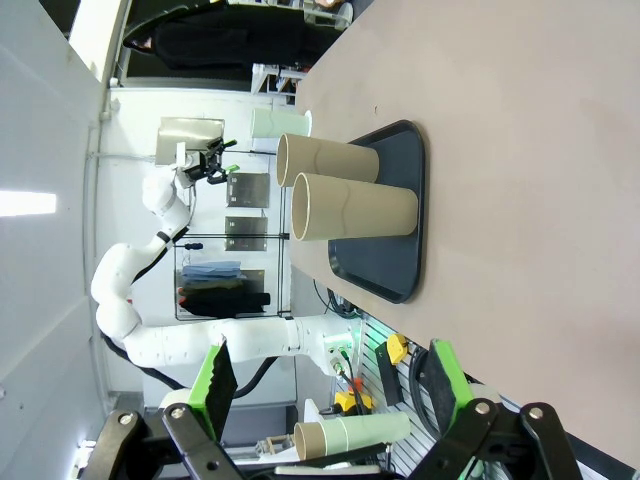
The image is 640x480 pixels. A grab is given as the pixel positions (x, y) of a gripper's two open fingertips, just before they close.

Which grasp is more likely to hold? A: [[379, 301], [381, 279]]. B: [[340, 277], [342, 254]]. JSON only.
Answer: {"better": "A", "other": "misses"}

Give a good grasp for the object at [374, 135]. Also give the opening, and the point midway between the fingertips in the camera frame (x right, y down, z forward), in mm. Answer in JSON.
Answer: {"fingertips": [[413, 142], [418, 115]], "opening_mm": 38, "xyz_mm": [129, -166, 472]}

